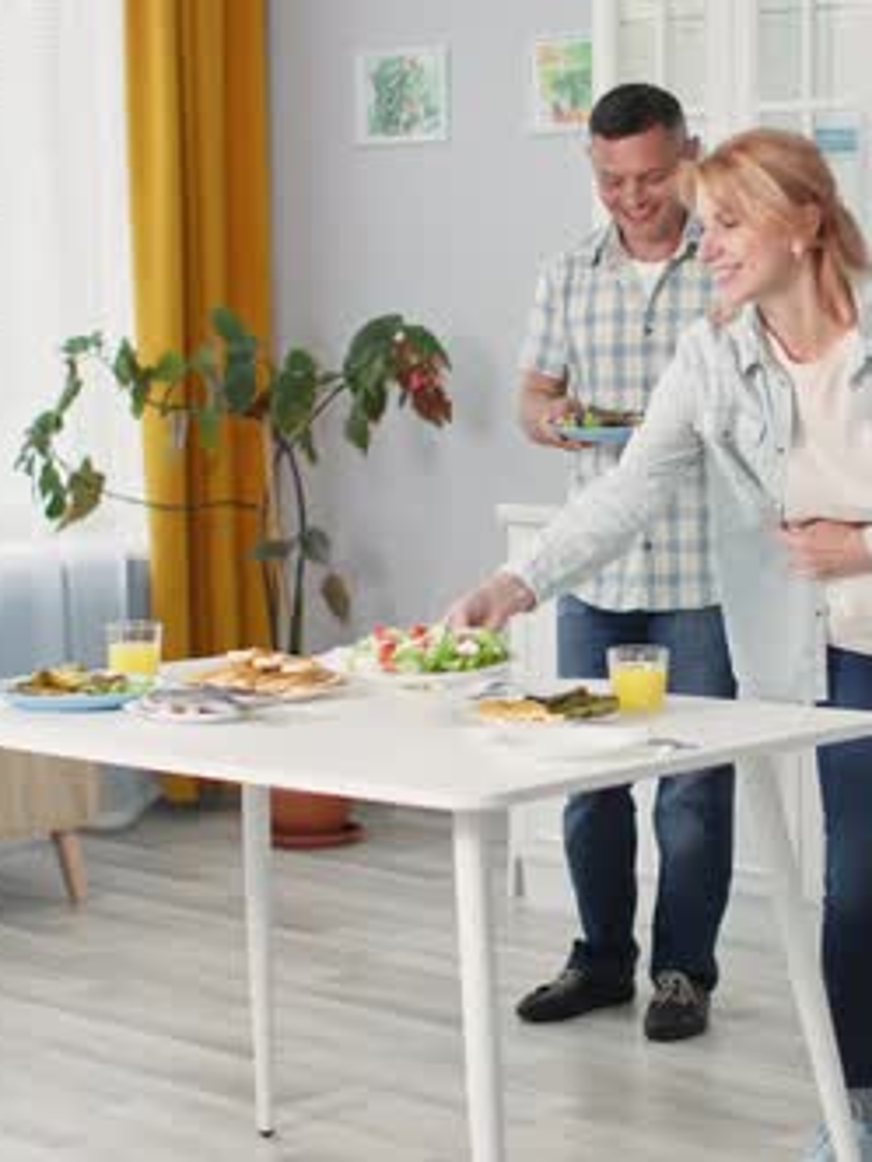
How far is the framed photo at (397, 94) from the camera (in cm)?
639.5
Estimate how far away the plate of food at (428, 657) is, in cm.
354.3
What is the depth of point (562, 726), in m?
3.277
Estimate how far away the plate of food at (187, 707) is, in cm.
340.9
